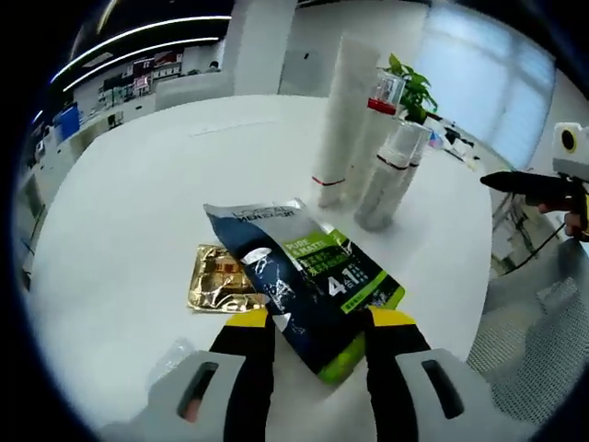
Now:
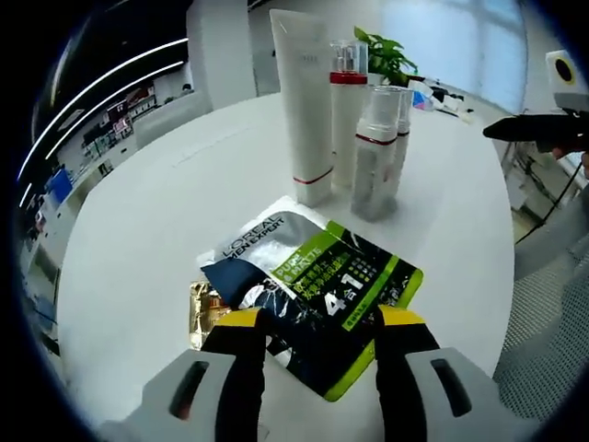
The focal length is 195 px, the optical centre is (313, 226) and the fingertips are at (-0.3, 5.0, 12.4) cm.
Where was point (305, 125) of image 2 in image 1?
[339, 138]
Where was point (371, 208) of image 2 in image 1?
[372, 219]
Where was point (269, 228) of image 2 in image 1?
[280, 214]
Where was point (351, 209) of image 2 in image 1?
[353, 217]
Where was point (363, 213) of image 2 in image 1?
[365, 222]
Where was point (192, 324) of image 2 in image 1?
[193, 282]
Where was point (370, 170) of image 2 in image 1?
[381, 188]
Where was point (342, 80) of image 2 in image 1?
[375, 107]
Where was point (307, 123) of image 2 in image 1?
[342, 137]
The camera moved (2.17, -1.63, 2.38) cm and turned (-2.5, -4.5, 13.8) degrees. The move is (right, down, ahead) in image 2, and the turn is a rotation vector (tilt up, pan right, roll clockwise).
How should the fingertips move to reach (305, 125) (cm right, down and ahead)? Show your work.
In image 1: (339, 138)
Lens distortion: small
Without the rotation = (339, 138) rotated by (2.5, 4.5, -13.8) degrees = (332, 121)
Disparity in x = 332 − 305 = 27 px
Pixels from centre = 332 − 313 = 19 px
Depth = (focal length × move right − pixels from centre × move ahead) / disparity = (195 × 2.17 − 19 × 2.38) / 27 = (423.15 − 45.22) / 27 = 377.93 / 27 = 14.0 cm
Right of the camera ≈ -0.7 cm
Down from the camera ≈ -8.0 cm
From the fingertips = (right, down, depth) − fingertips = (-0.7, -8.0, 14.0) − (-0.3, 5.0, 12.4) = (-0.4, -13.0, 1.6) cm
Between the fingers? no
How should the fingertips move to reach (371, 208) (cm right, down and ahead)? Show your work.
In image 1: (372, 219)
Lens distortion: small
Without the rotation = (372, 219) rotated by (2.5, 4.5, -13.8) degrees = (385, 194)
Disparity in x = 385 − 371 = 14 px
Pixels from centre = 385 − 313 = 72 px
Depth = (focal length × move right − pixels from centre × move ahead) / disparity = (195 × 2.17 − 72 × 2.38) / 14 = (423.15 − 171.36) / 14 = 251.79 / 14 = 18.0 cm
Right of the camera ≈ 5.5 cm
Down from the camera ≈ -1.7 cm
From the fingertips = (right, down, depth) − fingertips = (5.5, -1.7, 18.0) − (-0.3, 5.0, 12.4) = (5.8, -6.7, 5.6) cm
Between the fingers? no
